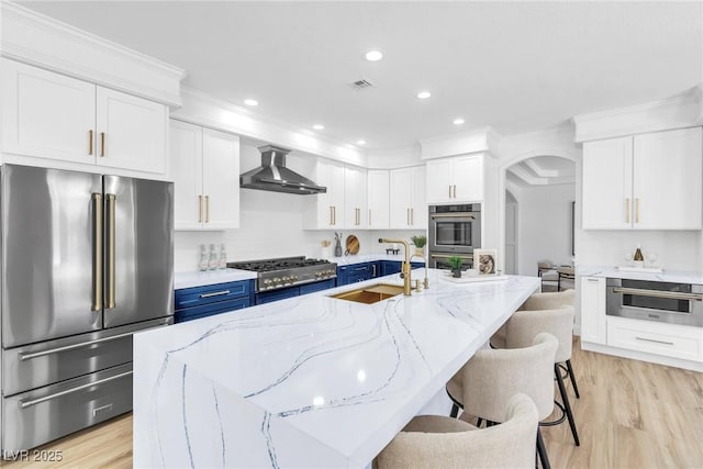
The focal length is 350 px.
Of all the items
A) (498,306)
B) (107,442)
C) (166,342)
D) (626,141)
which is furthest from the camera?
(626,141)

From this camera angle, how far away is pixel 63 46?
2.26 meters

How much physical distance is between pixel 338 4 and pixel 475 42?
0.99 meters

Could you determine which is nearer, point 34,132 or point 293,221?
point 34,132

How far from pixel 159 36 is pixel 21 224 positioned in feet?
4.71

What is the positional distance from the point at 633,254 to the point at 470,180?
6.55 ft

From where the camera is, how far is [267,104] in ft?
11.6

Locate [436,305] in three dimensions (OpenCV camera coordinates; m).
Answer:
(0.46, 0.39, 1.90)

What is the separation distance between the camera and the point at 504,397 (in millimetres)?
1377

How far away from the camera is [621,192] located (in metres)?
3.80

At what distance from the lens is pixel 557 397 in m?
2.79

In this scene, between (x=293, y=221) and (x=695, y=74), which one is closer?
(x=695, y=74)

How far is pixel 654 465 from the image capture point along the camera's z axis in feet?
6.43

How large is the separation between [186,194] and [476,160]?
3.43 metres

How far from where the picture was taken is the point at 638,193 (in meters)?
3.71

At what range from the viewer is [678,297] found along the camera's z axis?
326cm

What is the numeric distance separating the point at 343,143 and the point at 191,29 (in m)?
2.92

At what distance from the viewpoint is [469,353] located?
1.28 m

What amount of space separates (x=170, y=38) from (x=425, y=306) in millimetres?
2394

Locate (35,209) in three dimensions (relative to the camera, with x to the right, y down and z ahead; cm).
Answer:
(-183, -15, 204)

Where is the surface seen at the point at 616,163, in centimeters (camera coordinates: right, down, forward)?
(287, -77, 381)

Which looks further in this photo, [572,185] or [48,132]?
[572,185]

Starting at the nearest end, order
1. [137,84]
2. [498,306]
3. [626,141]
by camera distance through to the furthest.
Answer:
1. [498,306]
2. [137,84]
3. [626,141]
